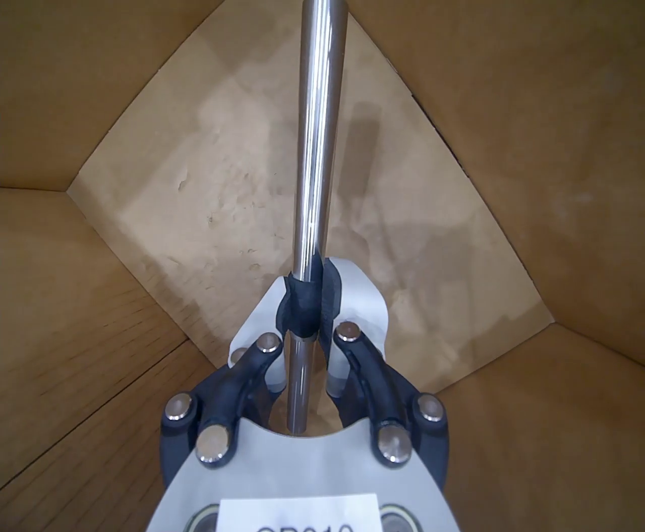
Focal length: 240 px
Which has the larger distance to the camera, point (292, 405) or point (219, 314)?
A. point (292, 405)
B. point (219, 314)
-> B
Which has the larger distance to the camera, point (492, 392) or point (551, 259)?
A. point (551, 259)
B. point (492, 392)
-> B
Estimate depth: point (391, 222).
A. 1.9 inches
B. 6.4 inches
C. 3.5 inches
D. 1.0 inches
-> B
